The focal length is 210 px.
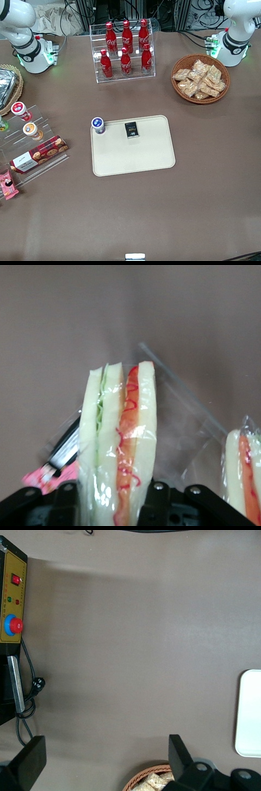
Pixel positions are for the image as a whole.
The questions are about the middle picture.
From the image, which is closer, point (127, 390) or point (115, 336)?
point (127, 390)

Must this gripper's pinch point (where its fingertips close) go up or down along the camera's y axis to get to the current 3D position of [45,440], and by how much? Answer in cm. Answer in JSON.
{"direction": "down", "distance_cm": 2.9}

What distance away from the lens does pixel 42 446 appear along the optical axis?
0.390 m

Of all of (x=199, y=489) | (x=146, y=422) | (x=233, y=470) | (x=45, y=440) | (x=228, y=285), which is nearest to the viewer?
(x=199, y=489)

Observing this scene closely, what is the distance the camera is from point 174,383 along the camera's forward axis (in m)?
0.360

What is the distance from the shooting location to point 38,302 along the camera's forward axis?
359 mm

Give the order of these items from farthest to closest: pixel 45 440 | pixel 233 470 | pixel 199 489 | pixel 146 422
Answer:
pixel 45 440 > pixel 233 470 > pixel 146 422 > pixel 199 489

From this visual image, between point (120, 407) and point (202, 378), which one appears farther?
point (202, 378)

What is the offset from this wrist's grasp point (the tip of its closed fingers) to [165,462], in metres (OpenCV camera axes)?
(0.069, 0.068, 0.221)

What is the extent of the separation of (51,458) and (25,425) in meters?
0.180

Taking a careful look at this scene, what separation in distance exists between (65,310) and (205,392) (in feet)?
0.908

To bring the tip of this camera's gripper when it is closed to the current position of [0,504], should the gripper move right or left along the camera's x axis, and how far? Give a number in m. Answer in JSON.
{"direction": "left", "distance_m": 0.048}

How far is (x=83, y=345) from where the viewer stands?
0.363 m

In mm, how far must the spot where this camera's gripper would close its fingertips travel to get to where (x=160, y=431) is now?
224

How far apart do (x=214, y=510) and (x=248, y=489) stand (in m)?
0.115

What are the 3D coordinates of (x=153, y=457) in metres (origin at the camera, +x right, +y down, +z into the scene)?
(0.012, 0.033, 0.112)

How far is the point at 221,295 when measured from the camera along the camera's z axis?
0.338 metres

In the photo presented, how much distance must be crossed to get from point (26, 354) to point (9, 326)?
56mm

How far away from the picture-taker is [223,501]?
0.090 m

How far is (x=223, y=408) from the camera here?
359 millimetres

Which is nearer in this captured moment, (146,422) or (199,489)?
(199,489)

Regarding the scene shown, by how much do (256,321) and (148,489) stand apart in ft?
1.157

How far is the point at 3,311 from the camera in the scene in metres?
0.365

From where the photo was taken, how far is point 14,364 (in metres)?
0.375

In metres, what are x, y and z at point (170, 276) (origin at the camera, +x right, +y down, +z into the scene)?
(0.065, -0.196, 0.340)

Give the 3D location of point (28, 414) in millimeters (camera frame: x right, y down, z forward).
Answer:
(-187, 35, 384)

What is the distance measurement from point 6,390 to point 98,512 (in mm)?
370
